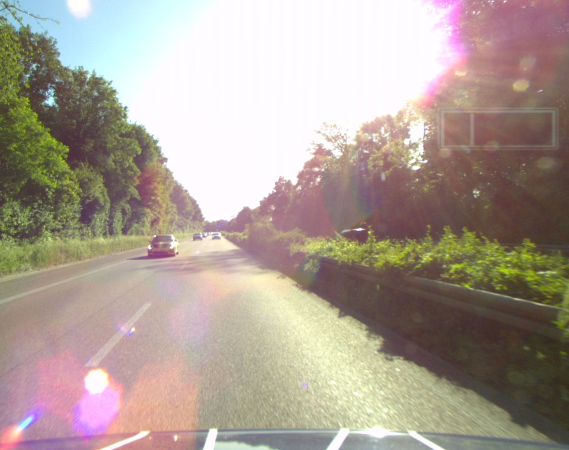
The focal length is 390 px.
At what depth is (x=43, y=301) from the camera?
348 inches

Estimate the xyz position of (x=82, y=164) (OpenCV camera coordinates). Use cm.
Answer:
(-2077, -616, 3653)

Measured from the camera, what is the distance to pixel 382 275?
23.1 feet

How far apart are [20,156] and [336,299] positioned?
20.5 m

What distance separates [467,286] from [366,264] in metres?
2.71

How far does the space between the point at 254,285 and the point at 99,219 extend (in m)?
28.3

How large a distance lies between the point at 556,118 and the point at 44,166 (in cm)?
2647

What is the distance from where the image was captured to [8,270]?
1345cm

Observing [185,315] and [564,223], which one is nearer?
[185,315]

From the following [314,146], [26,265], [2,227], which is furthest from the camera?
[314,146]

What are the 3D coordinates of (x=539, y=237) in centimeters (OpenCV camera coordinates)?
(1492, 82, 2685)

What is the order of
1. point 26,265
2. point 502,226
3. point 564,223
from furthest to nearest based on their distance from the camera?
1. point 502,226
2. point 564,223
3. point 26,265

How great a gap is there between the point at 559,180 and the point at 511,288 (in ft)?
75.5

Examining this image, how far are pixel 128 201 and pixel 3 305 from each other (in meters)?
41.0

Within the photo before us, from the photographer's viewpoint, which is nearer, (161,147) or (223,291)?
(223,291)

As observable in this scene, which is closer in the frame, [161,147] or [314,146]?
[161,147]

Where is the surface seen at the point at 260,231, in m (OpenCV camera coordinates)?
(-2.10, 0.52, 28.66)

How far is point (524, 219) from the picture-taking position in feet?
94.0

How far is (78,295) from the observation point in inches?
388

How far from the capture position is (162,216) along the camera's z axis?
7282 centimetres

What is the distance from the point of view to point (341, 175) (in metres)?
68.8

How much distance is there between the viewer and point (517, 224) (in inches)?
1120

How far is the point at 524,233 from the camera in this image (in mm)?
28085
